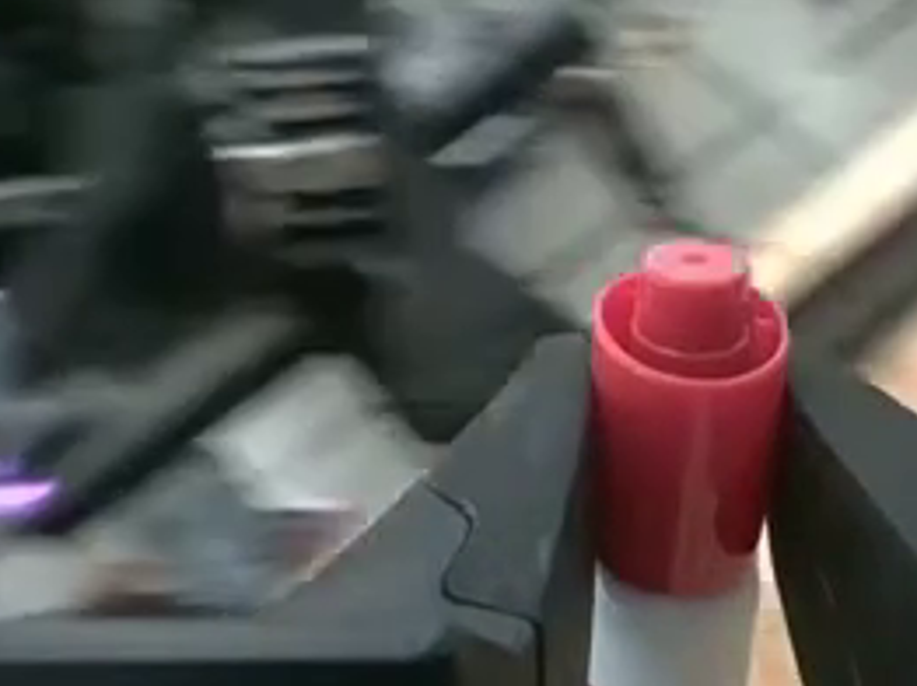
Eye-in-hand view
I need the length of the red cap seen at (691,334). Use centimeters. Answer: about 2.9 cm
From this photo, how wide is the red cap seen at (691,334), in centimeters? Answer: about 1.5 cm
